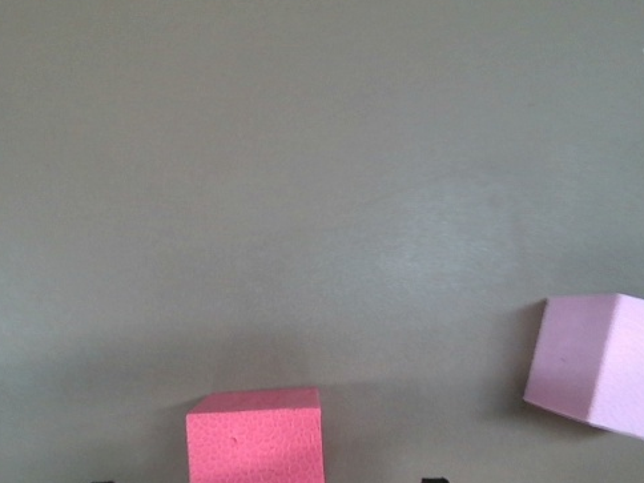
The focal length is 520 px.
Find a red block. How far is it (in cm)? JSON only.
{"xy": [254, 442], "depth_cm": 22.4}
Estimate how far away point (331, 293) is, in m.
0.286
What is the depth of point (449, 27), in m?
0.290
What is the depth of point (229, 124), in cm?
28.6
